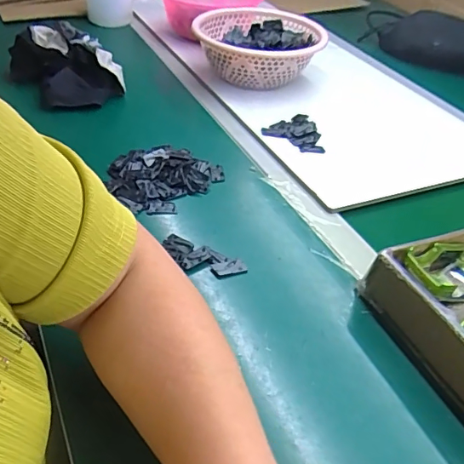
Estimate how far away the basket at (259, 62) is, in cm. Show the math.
Endpoints: (192, 33), (327, 33)
Physical size ≈ 22.4 cm
Size in the image = 327 - 192 = 135 px
Focal length ≈ 480 px
Depth = focal length × physical size / size in the image = 480 × 22.4 / 135 = 79.6 cm
